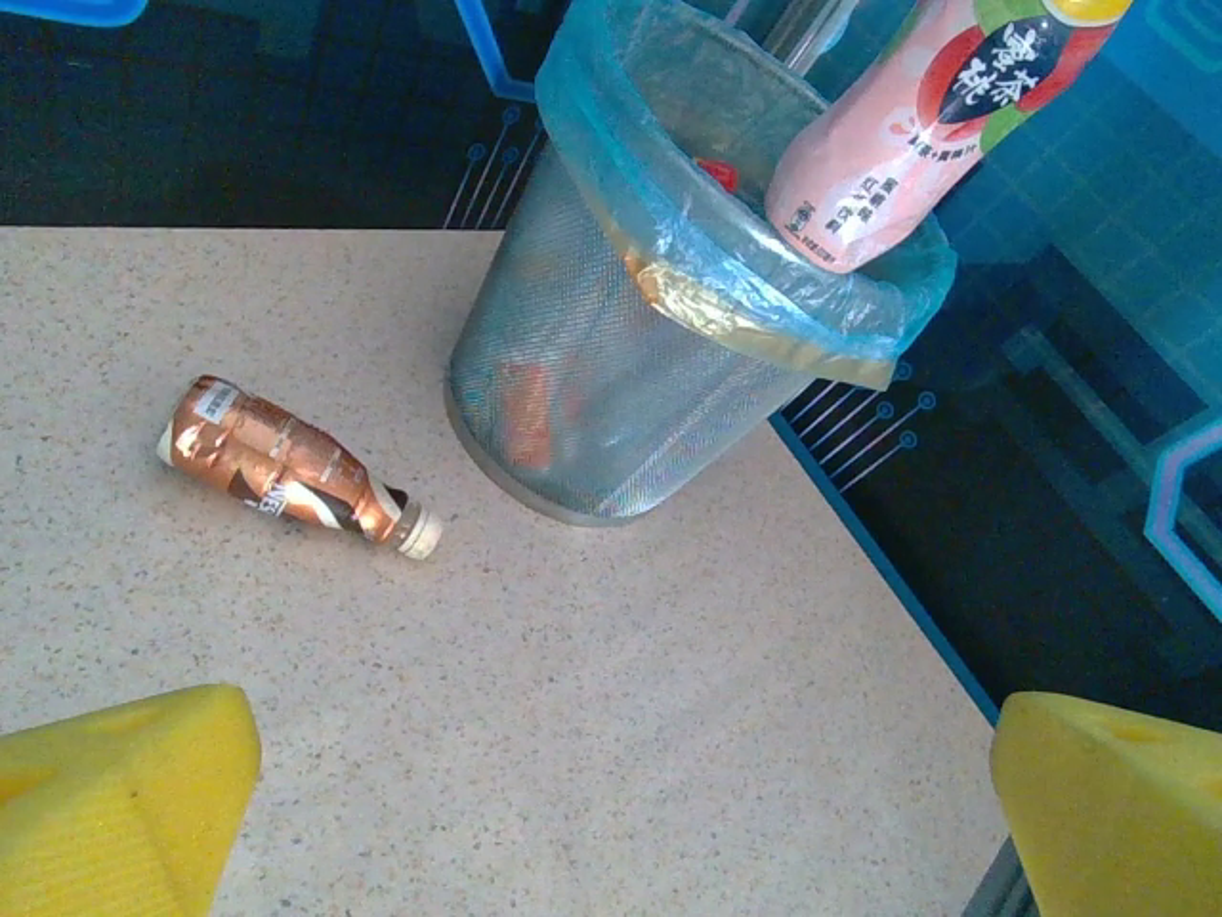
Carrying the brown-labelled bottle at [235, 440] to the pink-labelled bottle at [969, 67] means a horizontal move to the right in the frame.
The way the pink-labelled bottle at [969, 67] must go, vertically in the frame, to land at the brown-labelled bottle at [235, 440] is down.
